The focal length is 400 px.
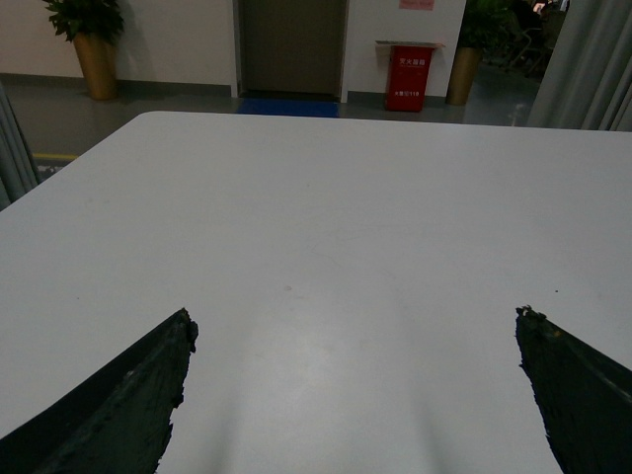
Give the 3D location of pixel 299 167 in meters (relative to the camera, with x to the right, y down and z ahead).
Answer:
(-0.020, -0.092, 0.481)

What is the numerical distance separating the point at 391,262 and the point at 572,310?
12.9 centimetres

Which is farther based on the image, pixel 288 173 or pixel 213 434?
pixel 288 173

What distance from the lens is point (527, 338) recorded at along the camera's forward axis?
9.6 cm

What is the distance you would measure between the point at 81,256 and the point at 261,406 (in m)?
0.203

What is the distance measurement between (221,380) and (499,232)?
280 millimetres

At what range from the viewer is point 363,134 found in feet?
1.995

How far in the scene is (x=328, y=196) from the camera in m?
0.413

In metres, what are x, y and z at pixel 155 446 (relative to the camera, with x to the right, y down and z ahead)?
(-0.034, 0.043, 0.082)

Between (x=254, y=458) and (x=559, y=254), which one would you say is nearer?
(x=254, y=458)

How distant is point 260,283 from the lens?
11.16 inches

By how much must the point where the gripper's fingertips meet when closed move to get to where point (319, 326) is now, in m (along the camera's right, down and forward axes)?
(-0.007, 0.031, 0.146)

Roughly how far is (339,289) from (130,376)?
0.214 metres

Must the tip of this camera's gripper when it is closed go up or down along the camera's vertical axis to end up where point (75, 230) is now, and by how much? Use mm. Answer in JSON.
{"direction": "up", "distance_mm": 32}

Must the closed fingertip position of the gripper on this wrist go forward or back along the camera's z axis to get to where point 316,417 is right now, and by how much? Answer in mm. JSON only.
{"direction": "forward", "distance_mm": 92}

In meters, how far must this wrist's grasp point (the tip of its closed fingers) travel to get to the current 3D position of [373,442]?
0.111

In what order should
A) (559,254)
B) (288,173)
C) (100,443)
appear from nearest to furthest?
(100,443) < (559,254) < (288,173)

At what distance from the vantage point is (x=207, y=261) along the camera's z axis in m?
0.304

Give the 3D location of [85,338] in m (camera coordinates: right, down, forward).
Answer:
(-0.137, 0.057, 0.233)

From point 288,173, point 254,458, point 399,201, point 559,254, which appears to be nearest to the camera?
point 254,458

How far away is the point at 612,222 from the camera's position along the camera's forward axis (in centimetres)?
38.7

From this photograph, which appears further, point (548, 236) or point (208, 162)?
point (208, 162)

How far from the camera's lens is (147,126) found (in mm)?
611

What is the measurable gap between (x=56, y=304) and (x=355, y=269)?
0.682ft

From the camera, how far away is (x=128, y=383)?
0.071 meters

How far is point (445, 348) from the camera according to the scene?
0.776ft

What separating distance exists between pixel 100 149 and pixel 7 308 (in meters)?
0.322
